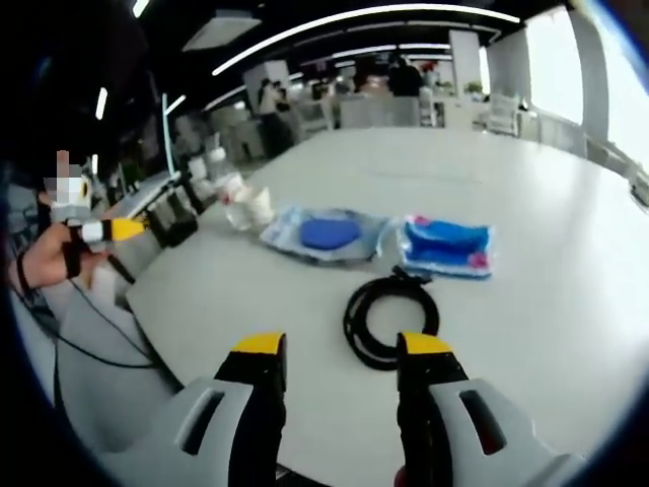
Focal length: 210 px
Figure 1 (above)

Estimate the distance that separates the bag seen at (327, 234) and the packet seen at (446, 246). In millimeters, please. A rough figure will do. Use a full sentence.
The 3D distance between the bag seen at (327, 234) and the packet seen at (446, 246) comes to 179 mm.
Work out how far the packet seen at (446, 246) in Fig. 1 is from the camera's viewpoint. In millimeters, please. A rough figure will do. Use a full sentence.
The packet seen at (446, 246) in Fig. 1 appears at a camera distance of 258 mm.
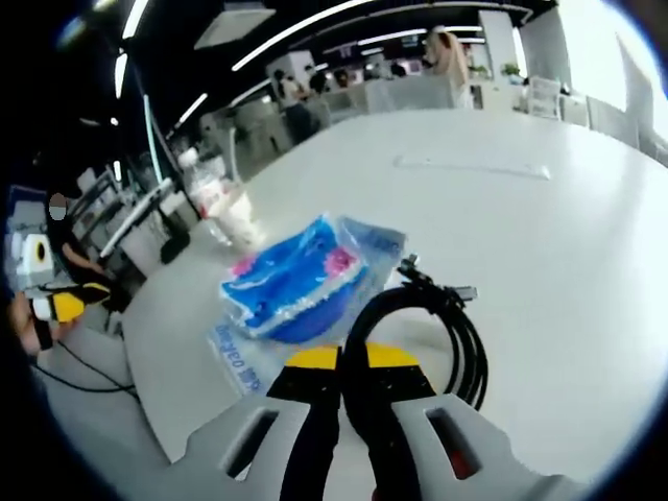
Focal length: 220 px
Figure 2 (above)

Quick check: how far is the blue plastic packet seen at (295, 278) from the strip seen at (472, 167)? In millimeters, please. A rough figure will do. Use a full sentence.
Between the blue plastic packet seen at (295, 278) and the strip seen at (472, 167), the distance is 327 mm.
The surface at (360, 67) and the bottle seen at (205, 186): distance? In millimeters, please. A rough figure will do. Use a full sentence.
Between the surface at (360, 67) and the bottle seen at (205, 186), the distance is 3418 mm.
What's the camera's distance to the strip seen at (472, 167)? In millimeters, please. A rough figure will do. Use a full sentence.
In camera coordinates, the strip seen at (472, 167) has a depth of 313 mm.
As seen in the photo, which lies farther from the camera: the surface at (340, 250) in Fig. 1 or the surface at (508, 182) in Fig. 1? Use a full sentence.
Looking at the surface at (340, 250) in Fig. 1 and the surface at (508, 182) in Fig. 1, the one further back is the surface at (508, 182) in Fig. 1.
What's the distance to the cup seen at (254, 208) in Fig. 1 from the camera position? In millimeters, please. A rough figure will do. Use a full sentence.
The cup seen at (254, 208) in Fig. 1 has a depth from the camera of 356 mm.
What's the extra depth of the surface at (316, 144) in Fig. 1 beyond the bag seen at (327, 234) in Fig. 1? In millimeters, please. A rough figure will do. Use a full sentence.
Seen from the camera, the surface at (316, 144) in Fig. 1 lies further off than the bag seen at (327, 234) in Fig. 1 by about 542 mm.
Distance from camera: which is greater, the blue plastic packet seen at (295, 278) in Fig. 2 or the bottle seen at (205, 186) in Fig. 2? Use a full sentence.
Ranking the blue plastic packet seen at (295, 278) in Fig. 2 and the bottle seen at (205, 186) in Fig. 2 by depth, the farther comes out as the bottle.
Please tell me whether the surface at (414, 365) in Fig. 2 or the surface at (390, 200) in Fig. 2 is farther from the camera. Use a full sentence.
Between the surface at (390, 200) in Fig. 2 and the surface at (414, 365) in Fig. 2, the one that lies farther from the camera is the surface at (390, 200) in Fig. 2.
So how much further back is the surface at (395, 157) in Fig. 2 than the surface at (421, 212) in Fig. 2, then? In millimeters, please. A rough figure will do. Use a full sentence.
The distance from the camera to the surface at (395, 157) in Fig. 2 exceeds that to the surface at (421, 212) in Fig. 2 by 153 mm.
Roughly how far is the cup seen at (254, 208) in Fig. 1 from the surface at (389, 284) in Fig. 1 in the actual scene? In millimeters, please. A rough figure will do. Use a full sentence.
A straight line from the cup seen at (254, 208) in Fig. 1 to the surface at (389, 284) in Fig. 1 would be 257 mm long.
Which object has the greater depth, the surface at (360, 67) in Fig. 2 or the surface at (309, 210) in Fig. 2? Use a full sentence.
Between the surface at (360, 67) in Fig. 2 and the surface at (309, 210) in Fig. 2, the more distant from the lens is the surface at (360, 67) in Fig. 2.
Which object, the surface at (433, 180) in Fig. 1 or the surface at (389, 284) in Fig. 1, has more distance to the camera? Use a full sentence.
Comparing the surface at (433, 180) in Fig. 1 with the surface at (389, 284) in Fig. 1, the object at greater depth is the surface at (433, 180) in Fig. 1.
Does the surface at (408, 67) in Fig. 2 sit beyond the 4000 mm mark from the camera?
Nope
